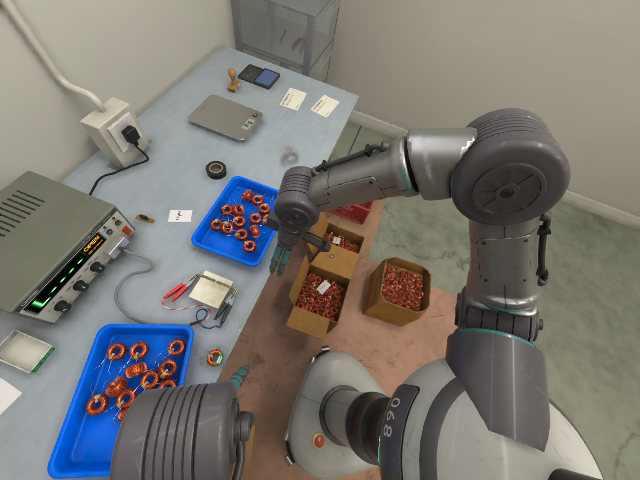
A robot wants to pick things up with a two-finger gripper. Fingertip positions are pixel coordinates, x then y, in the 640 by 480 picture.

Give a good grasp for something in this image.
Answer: [[238, 250], [260, 246]]

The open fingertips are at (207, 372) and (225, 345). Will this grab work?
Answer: Yes

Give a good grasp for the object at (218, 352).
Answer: [[208, 371], [223, 345]]

